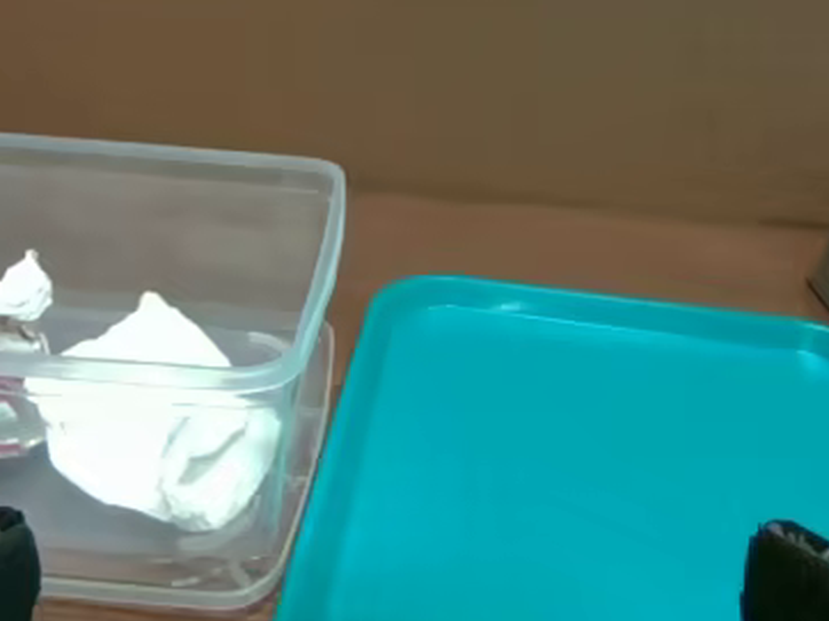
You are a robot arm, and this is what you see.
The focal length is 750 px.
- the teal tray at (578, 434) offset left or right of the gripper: 9.1 cm right
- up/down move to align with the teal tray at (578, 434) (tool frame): 15.5 cm down
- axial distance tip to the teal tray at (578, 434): 22.8 cm
